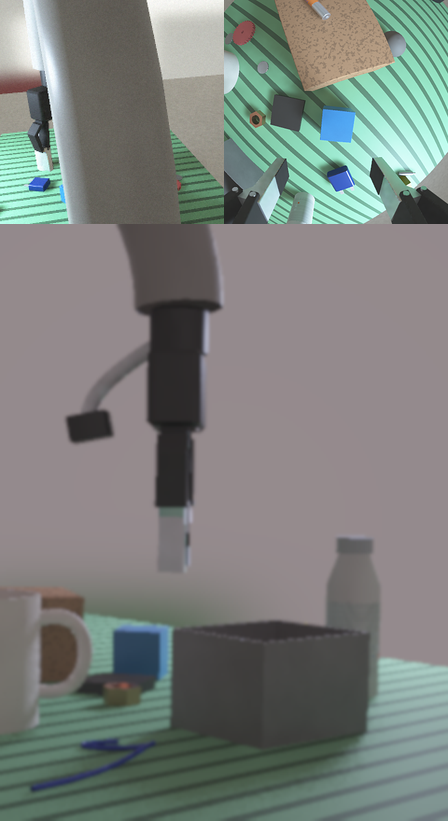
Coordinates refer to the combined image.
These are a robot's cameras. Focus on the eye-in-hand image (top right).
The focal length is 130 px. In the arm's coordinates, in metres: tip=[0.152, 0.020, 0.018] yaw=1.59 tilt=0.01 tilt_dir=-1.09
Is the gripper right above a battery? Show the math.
Battery: at (319, 9)
Where the gripper would land: (329, 136)
Offset right in the picture ≈ -0.008 m
Offset up in the picture ≈ 0.162 m
Picture right, in the arm's axes = (cos(yaw), sin(yaw)) = (cos(1.59), sin(1.59)) = (-0.019, 1.000)
Picture up, in the arm's axes = (-sin(yaw), cos(yaw)) = (-1.000, -0.019)
Move = offset right × picture right + offset up × picture up = -0.008 × (-0.019, 1.000) + 0.162 × (-1.000, -0.019) = (-0.162, -0.011) m
Target = tip + move = (0.152, 0.020) + (-0.162, -0.011) = (-0.010, 0.009) m
Length of the move = √((-0.162)² + (-0.011)²) = 0.162 m
Lined up (within 0.02 m)? 0.162 ≥ 0.02, so no
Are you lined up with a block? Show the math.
Block: at (337, 124)
Where the gripper would land: (329, 136)
Offset right in the picture ≈ 0.011 m
Offset up in the picture ≈ 0.032 m
Picture right, in the arm's axes = (cos(yaw), sin(yaw)) = (cos(1.59), sin(1.59)) = (-0.019, 1.000)
Picture up, in the arm's axes = (-sin(yaw), cos(yaw)) = (-1.000, -0.019)
Move = offset right × picture right + offset up × picture up = 0.011 × (-0.019, 1.000) + 0.032 × (-1.000, -0.019) = (-0.032, 0.010) m
Target = tip + move = (0.152, 0.020) + (-0.032, 0.010) = (0.120, 0.030) m
Length of the move = √((-0.032)² + 0.010²) = 0.034 m
Lined up (within 0.02 m)? 0.034 ≥ 0.02, so no
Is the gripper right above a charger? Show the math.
Charger: at (341, 179)
Where the gripper would land: (329, 136)
Offset right in the picture ≈ 0.021 m
Offset up in the picture ≈ -0.075 m
Picture right, in the arm's axes = (cos(yaw), sin(yaw)) = (cos(1.59), sin(1.59)) = (-0.019, 1.000)
Picture up, in the arm's axes = (-sin(yaw), cos(yaw)) = (-1.000, -0.019)
Move = offset right × picture right + offset up × picture up = 0.021 × (-0.019, 1.000) + (-0.075) × (-1.000, -0.019) = (0.075, 0.022) m
Target = tip + move = (0.152, 0.020) + (0.075, 0.022) = (0.227, 0.042) m
Length of the move = √(0.075² + 0.022²) = 0.078 m
Lined up (within 0.02 m)? 0.078 ≥ 0.02, so no
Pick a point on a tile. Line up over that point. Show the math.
Tile: at (287, 112)
Where the gripper would land: (329, 136)
Offset right in the picture ≈ -0.064 m
Offset up in the picture ≈ 0.043 m
Picture right, in the arm's axes = (cos(yaw), sin(yaw)) = (cos(1.59), sin(1.59)) = (-0.019, 1.000)
Picture up, in the arm's axes = (-sin(yaw), cos(yaw)) = (-1.000, -0.019)
Move = offset right × picture right + offset up × picture up = -0.064 × (-0.019, 1.000) + 0.043 × (-1.000, -0.019) = (-0.042, -0.065) m
Target = tip + move = (0.152, 0.020) + (-0.042, -0.065) = (0.110, -0.045) m
Length of the move = √((-0.042)² + (-0.065)²) = 0.077 m
Lined up to begin with (within 0.02 m)? 0.077 ≥ 0.02, so no
